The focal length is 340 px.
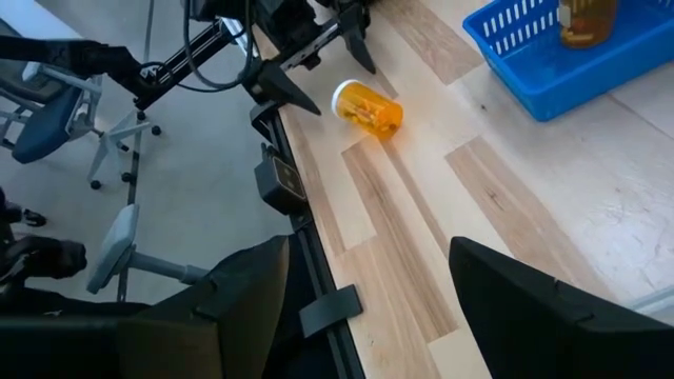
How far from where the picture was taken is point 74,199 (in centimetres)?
274.8

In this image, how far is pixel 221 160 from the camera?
2.031 metres

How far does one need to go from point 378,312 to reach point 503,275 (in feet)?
0.731

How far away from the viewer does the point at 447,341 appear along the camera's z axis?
0.250m

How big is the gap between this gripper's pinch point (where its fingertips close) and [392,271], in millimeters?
195

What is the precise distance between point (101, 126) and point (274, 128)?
121.17 inches

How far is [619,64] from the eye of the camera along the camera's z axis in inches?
9.67

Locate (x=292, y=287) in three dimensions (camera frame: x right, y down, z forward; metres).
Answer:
(-0.045, 0.094, 0.337)

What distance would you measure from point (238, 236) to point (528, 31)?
1.547 m

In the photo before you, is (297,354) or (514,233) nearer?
(514,233)

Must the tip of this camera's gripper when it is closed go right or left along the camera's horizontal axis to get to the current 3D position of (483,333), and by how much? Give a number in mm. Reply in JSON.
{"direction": "right", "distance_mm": 26}

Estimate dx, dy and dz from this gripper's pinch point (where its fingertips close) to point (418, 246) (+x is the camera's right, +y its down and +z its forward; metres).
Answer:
(0.058, 0.028, 0.184)

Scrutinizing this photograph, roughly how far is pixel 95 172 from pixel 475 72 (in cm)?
317.3

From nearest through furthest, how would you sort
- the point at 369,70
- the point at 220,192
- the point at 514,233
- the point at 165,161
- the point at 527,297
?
the point at 527,297 < the point at 514,233 < the point at 369,70 < the point at 220,192 < the point at 165,161

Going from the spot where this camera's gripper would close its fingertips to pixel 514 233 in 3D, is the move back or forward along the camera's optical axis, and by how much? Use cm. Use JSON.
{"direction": "forward", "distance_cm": 15.1}

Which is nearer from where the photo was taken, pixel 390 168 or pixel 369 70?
pixel 390 168

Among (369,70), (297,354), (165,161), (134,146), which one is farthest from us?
(134,146)

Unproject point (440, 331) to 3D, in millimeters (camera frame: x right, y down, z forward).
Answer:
(77, 104, 255)

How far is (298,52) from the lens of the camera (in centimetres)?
41.3

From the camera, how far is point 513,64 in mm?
328

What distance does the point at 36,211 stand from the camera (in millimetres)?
3001

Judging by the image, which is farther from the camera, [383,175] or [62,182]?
[62,182]

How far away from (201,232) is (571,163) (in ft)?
5.960

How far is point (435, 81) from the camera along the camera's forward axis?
1.208 ft

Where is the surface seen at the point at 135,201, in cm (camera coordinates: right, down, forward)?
(-137.1, 6.4, 230.0)

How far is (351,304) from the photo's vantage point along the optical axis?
0.955 feet

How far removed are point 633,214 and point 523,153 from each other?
8.6 cm
